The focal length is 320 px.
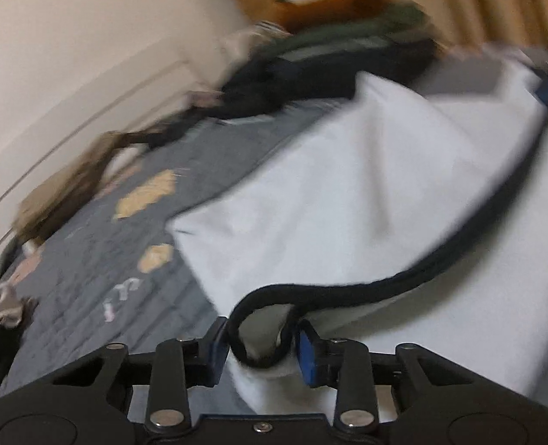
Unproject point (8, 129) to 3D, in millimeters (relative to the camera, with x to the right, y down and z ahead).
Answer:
(-1354, -514, 1204)

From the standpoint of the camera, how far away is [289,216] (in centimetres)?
34.8

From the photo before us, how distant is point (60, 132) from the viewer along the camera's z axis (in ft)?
4.45

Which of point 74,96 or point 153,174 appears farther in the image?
point 74,96

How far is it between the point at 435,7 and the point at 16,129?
2.08 m

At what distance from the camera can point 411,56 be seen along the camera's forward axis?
0.53 meters

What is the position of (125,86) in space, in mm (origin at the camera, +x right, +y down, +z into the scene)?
(-798, -756, 1532)

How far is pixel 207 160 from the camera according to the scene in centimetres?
73.8

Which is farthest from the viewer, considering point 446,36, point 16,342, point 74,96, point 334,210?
point 74,96

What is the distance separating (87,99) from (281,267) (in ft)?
5.44

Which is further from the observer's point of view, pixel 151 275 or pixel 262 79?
pixel 262 79

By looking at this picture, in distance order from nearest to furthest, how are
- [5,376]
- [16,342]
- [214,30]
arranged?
1. [5,376]
2. [16,342]
3. [214,30]

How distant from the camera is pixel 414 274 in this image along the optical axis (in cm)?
16.5

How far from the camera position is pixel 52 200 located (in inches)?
44.03

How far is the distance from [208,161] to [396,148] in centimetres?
48.3

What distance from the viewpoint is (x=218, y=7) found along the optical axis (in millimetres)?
1815

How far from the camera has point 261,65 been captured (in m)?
0.74

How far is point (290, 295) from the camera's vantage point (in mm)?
133

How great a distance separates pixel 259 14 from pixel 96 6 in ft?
3.29

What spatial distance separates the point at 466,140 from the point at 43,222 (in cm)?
142.1

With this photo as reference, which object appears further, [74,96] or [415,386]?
[74,96]

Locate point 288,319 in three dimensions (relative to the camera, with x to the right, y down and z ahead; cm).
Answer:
(0.7, 4.2, 13.4)

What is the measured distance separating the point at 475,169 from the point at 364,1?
47.5 cm
